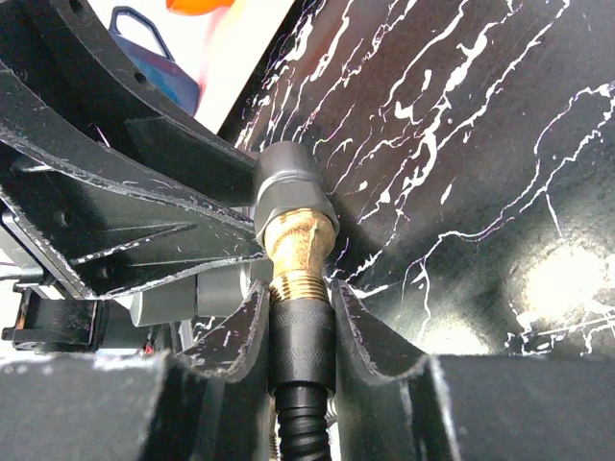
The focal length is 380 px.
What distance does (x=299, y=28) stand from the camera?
0.334 meters

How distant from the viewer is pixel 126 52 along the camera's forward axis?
374 mm

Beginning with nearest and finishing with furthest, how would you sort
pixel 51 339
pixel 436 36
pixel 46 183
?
pixel 46 183
pixel 436 36
pixel 51 339

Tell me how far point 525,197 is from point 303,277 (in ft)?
0.321

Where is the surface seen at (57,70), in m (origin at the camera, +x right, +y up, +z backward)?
(-0.101, 0.065, -0.148)

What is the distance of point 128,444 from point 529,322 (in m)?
0.145

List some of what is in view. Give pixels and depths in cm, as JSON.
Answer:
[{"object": "hose", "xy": [304, 360], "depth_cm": 10.6}]

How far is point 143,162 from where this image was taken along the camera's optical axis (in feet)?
0.577

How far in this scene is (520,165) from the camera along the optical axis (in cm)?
15.5

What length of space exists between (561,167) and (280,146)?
0.111 m

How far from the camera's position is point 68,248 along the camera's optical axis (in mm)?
142

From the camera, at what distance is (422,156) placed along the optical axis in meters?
0.198

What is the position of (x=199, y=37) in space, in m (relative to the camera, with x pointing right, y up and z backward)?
(-0.145, 0.255, -0.484)

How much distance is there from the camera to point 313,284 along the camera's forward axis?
0.402 ft

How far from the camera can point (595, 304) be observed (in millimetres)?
126

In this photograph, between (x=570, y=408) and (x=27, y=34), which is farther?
(x=27, y=34)

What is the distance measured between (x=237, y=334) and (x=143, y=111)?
11.6 cm

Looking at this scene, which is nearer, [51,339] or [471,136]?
[471,136]
